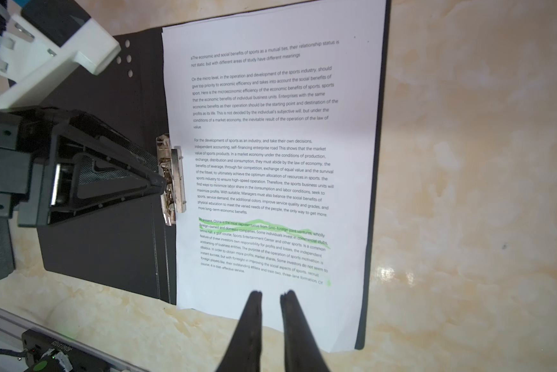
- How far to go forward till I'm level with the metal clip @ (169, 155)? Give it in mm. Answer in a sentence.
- Along the gripper's pointing direction, the metal clip @ (169, 155) lies ahead of the fingertips by 170 millimetres.
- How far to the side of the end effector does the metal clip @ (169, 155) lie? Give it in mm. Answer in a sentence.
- The left-right offset of the metal clip @ (169, 155) with respect to the end effector is 113 millimetres to the left.
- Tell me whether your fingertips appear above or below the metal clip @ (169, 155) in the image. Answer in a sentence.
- In the image, the fingertips are below the metal clip @ (169, 155).
